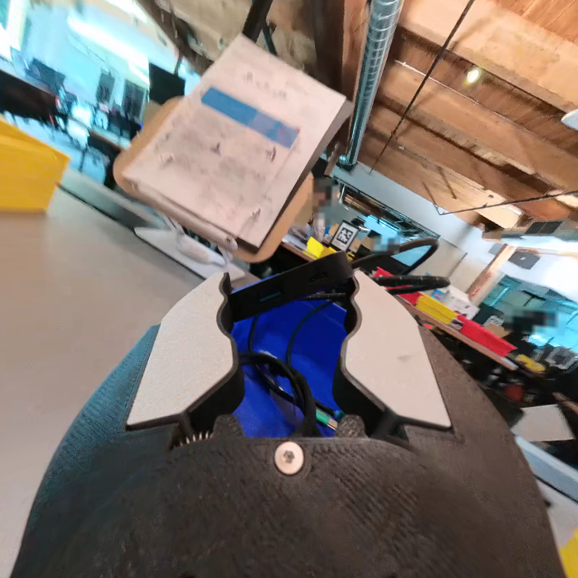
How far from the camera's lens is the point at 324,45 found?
108.81 inches

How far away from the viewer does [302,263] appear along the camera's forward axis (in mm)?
1799

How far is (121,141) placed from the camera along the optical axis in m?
1.975

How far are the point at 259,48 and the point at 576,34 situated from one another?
3541mm

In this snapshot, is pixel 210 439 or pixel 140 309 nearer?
pixel 210 439

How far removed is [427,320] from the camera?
1.662 meters

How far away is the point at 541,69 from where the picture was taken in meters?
2.323

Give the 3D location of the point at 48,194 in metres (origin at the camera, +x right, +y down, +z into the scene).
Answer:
(-0.392, -0.153, 0.395)

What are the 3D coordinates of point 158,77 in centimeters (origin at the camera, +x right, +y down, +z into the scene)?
(-87.8, -142.5, 163.2)

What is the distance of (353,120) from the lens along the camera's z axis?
4.225m

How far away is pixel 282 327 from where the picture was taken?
0.436m

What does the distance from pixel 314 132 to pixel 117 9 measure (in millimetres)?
7437

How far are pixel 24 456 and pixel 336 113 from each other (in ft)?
2.278

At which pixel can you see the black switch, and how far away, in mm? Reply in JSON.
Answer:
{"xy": [287, 286], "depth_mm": 107}

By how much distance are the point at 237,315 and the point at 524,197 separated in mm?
6535

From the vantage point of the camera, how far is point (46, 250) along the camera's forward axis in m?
0.322

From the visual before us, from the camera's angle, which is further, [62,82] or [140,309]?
[62,82]

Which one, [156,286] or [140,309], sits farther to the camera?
[156,286]
